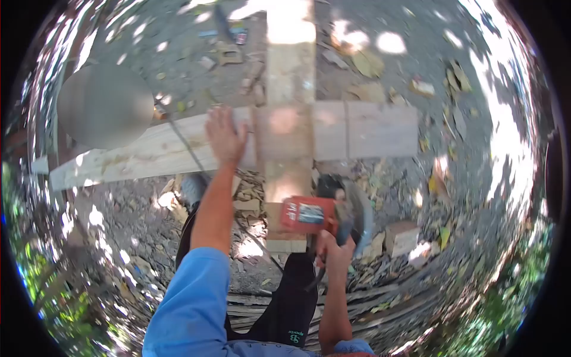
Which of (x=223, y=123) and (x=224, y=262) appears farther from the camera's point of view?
(x=223, y=123)

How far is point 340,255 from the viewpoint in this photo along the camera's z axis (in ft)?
1.14

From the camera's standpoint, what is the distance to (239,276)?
1.11 meters

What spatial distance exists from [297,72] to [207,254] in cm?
61.3

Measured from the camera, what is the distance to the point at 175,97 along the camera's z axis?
87.3 centimetres

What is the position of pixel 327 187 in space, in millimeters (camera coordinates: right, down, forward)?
(139, 31, 540)

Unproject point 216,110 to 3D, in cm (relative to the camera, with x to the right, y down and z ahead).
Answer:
(-18.4, -18.8, 46.9)

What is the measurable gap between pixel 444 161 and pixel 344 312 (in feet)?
3.80

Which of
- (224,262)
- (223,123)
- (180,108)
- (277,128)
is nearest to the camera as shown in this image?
(224,262)

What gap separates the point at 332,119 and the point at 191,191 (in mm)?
776

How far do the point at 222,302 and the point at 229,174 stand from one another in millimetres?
294

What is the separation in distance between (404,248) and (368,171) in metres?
0.54

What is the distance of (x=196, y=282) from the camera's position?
0.624 feet

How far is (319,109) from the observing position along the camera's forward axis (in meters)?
0.49

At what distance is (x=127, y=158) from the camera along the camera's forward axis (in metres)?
0.50

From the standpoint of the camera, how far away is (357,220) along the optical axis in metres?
0.42

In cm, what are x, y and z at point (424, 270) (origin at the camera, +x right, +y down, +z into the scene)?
(119.9, 78.6, 102.4)

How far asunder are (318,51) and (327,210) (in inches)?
31.33

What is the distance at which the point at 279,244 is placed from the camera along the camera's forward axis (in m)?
0.74

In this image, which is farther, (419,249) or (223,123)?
(419,249)

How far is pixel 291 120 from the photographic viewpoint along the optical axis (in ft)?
1.81

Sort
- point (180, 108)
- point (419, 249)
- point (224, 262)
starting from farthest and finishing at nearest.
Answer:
point (419, 249), point (180, 108), point (224, 262)

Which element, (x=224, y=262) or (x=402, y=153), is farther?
(x=402, y=153)
